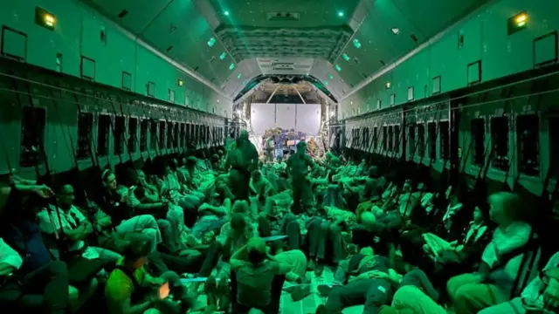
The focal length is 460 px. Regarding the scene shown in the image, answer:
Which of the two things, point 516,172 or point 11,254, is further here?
point 516,172

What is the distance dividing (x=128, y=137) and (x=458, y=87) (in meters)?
6.20

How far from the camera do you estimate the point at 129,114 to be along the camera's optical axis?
909 cm

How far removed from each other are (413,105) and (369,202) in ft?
11.7

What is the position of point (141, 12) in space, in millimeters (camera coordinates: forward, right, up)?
(7688, -2299, 2416)

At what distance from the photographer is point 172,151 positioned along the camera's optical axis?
1296 centimetres

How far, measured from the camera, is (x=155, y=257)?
5.14 metres

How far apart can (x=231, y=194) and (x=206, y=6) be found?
439 cm

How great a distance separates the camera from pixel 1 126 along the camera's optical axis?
4.63 metres

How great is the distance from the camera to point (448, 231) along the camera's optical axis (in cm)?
606

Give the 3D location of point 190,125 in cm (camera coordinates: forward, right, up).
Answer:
(1550, -299, 107)

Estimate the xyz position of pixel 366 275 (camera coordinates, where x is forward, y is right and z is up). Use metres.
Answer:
(4.41, 0.83, -1.13)

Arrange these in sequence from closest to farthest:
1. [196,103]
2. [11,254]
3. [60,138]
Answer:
[11,254] < [60,138] < [196,103]

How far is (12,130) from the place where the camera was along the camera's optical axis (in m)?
4.85

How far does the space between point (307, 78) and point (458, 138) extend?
18.8 metres

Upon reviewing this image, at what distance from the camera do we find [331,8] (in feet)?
33.8

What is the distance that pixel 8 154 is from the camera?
4719 millimetres

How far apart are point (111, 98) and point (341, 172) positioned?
7635mm

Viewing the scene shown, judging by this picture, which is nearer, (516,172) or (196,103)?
(516,172)

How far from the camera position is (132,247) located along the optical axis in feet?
10.9

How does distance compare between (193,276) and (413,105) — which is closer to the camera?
(193,276)

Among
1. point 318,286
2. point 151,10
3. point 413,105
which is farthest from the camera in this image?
point 413,105

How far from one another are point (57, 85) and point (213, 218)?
2893 millimetres
